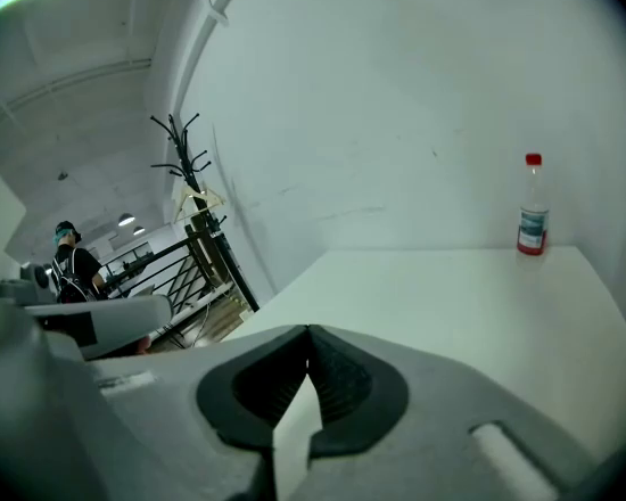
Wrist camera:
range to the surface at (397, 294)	37.3 centimetres
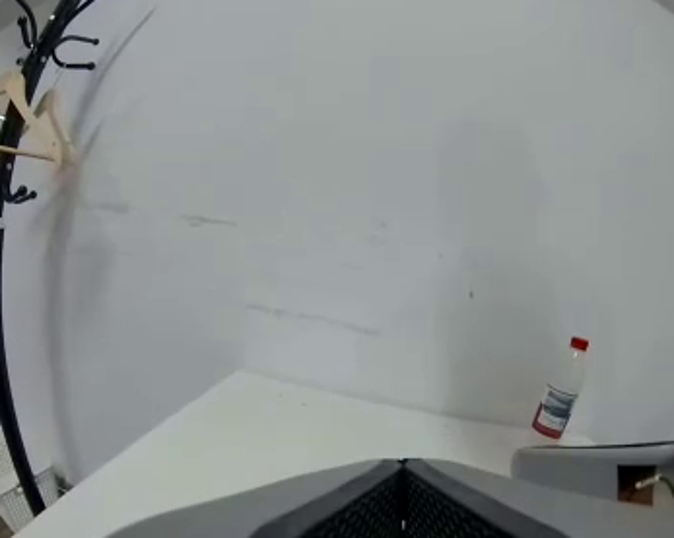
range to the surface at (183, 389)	64.7 centimetres
